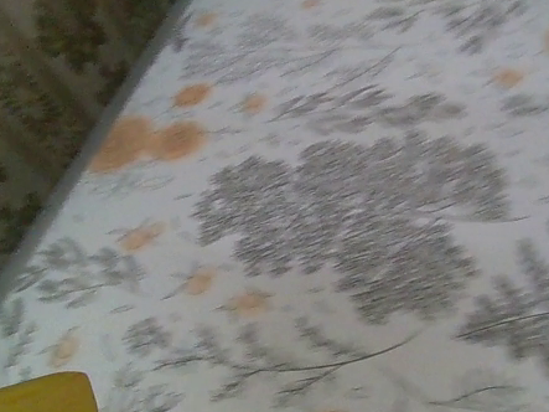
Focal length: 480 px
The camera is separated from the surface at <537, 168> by 0.218 meters.
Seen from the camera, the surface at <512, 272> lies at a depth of 0.193 meters.
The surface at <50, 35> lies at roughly 0.366 meters from the camera.
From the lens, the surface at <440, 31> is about 0.291 meters away.
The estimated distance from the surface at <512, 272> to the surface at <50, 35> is 0.347 meters.
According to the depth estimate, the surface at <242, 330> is 0.214 meters from the camera.
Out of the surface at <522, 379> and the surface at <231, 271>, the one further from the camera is the surface at <231, 271>.
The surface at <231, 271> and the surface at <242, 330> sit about 0.031 meters from each other.
